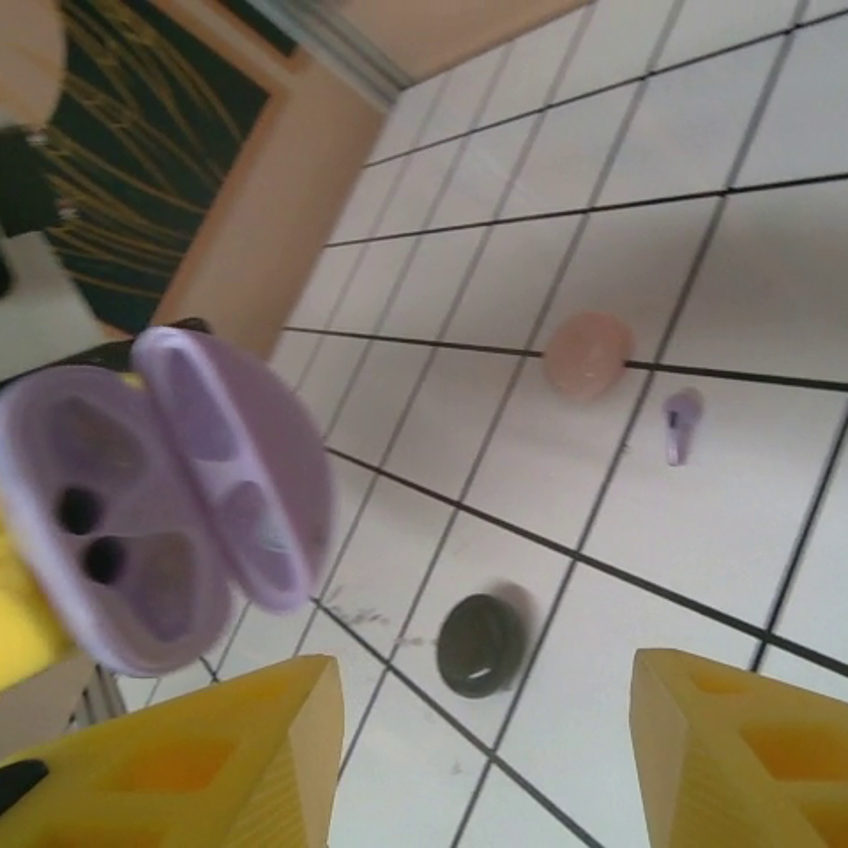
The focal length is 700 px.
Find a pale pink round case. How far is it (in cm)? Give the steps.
Location: (587, 354)
Edge pixels: (565, 399), (608, 313)
Size in pixels = √((608 − 565)² + (399 − 313)²) = 96 px
True size ≈ 4.9 cm
Depth = focal length × true size / size in pixels = 700 × 4.9 / 96 = 35.7 cm
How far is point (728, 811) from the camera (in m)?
0.060
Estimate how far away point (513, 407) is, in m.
0.412
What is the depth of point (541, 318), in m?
0.427
